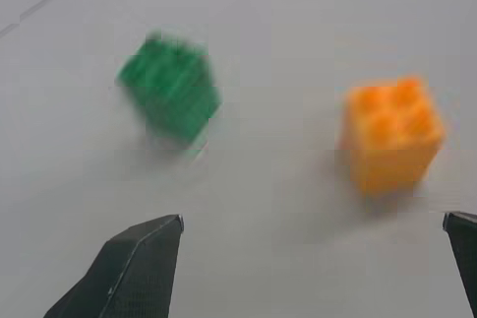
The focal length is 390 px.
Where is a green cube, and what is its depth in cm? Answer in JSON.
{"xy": [167, 78], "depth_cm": 17.0}
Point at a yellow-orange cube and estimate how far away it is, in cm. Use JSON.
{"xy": [392, 133], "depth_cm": 15.1}
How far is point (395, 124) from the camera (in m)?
0.15
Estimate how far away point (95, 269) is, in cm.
6.8
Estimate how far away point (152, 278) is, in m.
0.08
